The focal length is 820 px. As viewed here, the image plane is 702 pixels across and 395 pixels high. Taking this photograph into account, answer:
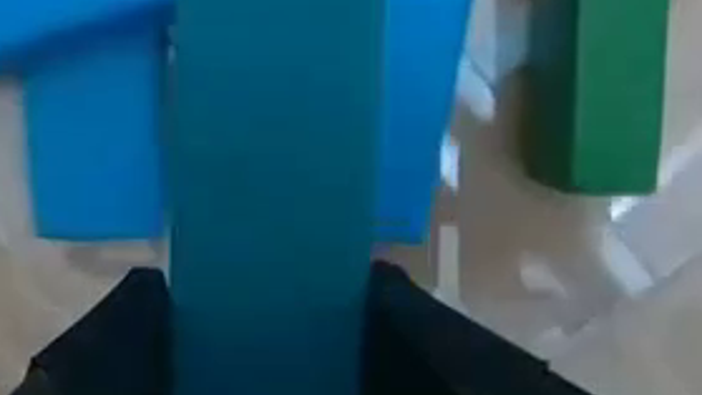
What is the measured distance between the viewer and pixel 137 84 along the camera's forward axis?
0.141 meters

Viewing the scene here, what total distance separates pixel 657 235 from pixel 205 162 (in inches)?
4.35

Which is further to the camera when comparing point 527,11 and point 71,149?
point 527,11

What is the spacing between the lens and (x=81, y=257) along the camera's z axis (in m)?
0.164

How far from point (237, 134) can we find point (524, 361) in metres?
0.039

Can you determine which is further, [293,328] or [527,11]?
[527,11]

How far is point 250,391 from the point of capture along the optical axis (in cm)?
9.9

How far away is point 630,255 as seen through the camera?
174mm

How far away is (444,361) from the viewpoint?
0.081 metres

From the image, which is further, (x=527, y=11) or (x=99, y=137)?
(x=527, y=11)

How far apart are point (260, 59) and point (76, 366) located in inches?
1.60

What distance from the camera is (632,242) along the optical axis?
17.4 centimetres

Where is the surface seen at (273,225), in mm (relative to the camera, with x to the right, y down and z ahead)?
(-10, 3, 97)

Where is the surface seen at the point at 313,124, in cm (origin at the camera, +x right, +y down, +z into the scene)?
(-0.5, -0.9, 9.6)

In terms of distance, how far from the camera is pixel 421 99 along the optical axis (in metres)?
0.142

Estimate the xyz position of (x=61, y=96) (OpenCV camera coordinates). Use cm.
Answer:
(-5.2, -1.8, 13.9)

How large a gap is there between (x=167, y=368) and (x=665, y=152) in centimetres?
11.8

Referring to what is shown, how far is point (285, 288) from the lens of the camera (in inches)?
3.85

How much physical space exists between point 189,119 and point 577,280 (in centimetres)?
10.5

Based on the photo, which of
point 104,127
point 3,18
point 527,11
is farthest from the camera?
point 527,11

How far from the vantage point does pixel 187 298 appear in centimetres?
9.6

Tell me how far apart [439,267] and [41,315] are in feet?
0.273

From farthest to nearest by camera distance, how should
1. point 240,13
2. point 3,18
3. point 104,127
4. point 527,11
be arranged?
point 527,11 → point 104,127 → point 3,18 → point 240,13
